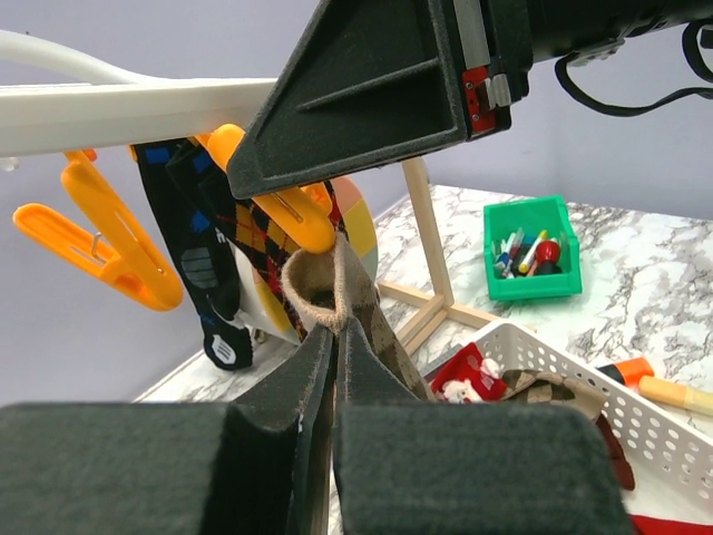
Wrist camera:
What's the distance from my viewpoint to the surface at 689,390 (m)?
It's about 0.438m away.
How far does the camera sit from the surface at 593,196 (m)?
It's roughly 0.810m from the lens.
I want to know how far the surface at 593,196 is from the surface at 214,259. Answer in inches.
About 27.0in apart.
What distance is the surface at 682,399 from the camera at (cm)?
That's 43.5cm.
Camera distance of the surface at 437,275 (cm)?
Roughly 60.6cm.
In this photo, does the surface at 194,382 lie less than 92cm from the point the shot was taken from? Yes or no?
Yes
